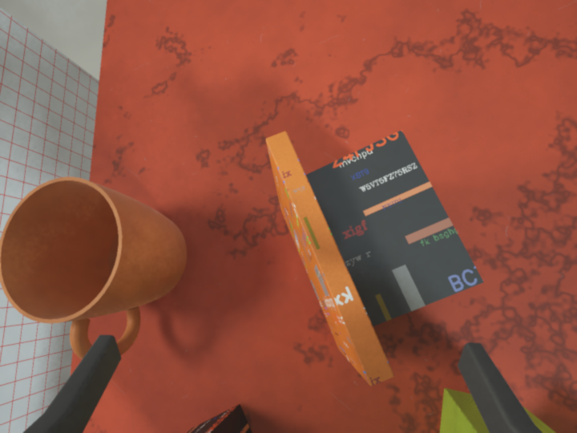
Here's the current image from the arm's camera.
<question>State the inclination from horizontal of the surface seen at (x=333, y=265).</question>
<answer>11 deg</answer>
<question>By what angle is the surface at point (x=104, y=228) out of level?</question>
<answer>82 deg</answer>
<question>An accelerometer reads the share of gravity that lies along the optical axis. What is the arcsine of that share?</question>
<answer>74 deg</answer>
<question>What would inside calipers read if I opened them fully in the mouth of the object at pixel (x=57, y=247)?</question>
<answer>8.7cm</answer>
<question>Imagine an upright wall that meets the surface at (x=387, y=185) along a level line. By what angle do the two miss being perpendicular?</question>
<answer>0 deg</answer>
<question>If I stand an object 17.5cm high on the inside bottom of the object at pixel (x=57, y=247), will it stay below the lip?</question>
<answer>no</answer>
